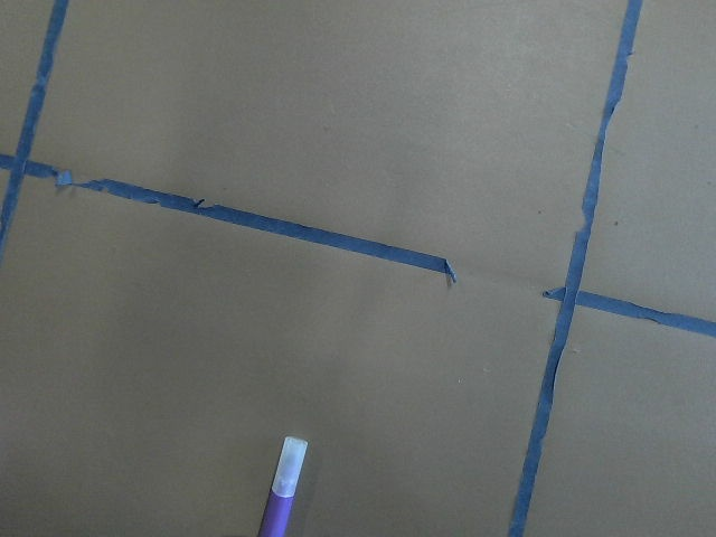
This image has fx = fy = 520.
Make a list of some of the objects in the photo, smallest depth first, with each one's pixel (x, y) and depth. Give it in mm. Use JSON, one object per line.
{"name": "purple marker", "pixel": [279, 505], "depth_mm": 345}
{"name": "blue tape", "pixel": [18, 167], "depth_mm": 362}
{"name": "blue tape", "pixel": [130, 191], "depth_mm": 363}
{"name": "blue tape", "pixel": [591, 300], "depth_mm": 365}
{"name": "blue tape", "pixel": [574, 275], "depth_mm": 365}

